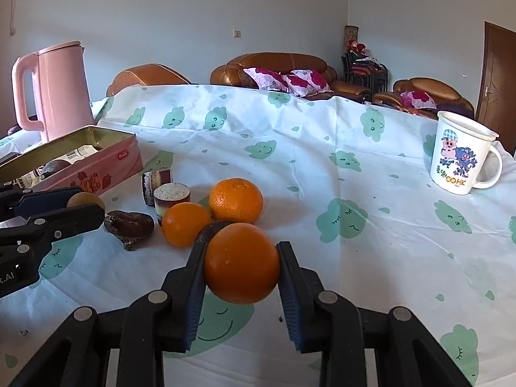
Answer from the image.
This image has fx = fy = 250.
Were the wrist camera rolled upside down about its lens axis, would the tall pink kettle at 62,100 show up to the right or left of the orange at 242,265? right
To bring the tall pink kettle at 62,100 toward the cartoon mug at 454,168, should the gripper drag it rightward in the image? yes
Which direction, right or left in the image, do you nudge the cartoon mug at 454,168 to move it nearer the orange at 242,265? left
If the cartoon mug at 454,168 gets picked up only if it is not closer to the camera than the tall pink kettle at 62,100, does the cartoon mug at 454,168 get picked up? no
